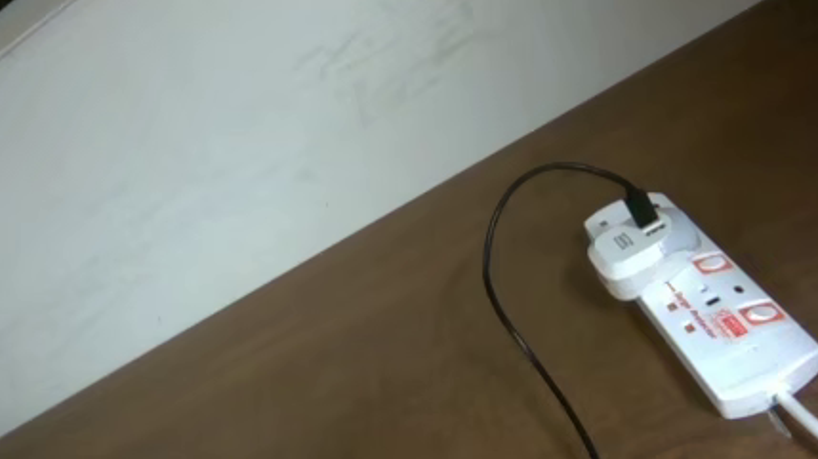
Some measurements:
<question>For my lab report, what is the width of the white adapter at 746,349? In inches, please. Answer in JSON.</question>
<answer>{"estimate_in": 2.8}</answer>
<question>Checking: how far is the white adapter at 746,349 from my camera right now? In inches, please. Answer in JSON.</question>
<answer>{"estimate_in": 14.8}</answer>
